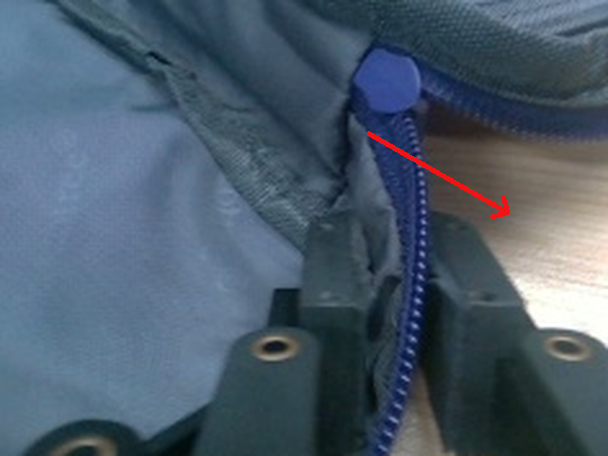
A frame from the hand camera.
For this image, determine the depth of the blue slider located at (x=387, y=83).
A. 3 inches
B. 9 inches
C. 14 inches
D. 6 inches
A
